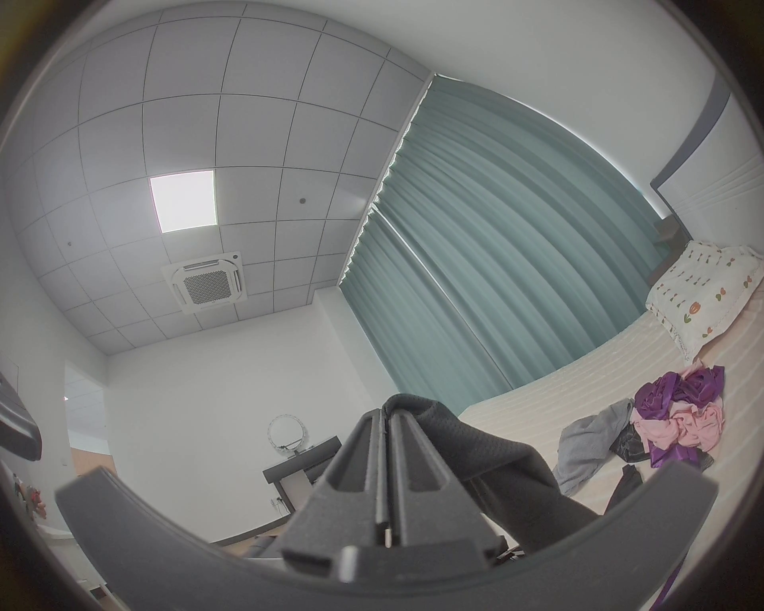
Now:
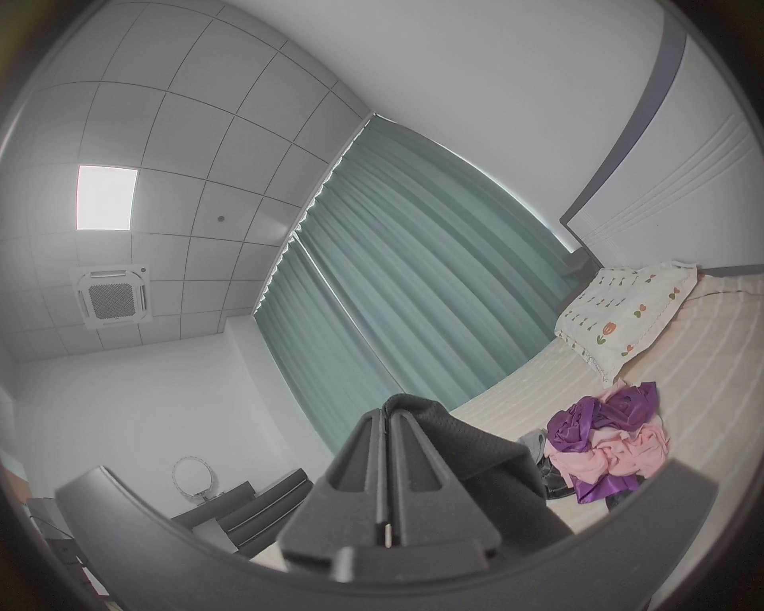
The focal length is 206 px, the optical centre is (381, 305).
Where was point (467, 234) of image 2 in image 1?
[556, 195]
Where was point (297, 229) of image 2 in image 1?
[376, 201]
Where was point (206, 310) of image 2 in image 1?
[296, 285]
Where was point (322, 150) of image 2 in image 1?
[390, 120]
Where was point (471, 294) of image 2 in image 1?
[563, 259]
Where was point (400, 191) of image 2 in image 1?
[480, 152]
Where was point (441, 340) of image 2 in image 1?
[531, 307]
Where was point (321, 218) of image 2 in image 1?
[399, 187]
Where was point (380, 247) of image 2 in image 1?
[465, 212]
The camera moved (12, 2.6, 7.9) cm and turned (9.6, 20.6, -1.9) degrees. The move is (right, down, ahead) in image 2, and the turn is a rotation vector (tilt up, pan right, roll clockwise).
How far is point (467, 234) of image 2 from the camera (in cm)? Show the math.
Same point in image 1: (556, 195)
Lens distortion: too large to triangulate
Estimated depth ~ 143.0 cm
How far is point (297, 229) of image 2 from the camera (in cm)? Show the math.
Same point in image 1: (376, 201)
Lens distortion: small
With the camera's turn undone = (376, 201) rotated by (-9.6, -20.6, 1.9) degrees = (304, 235)
Disparity in x = 304 - 297 = 7 px, too small to triangulate
Estimated depth ~ 236.9 cm
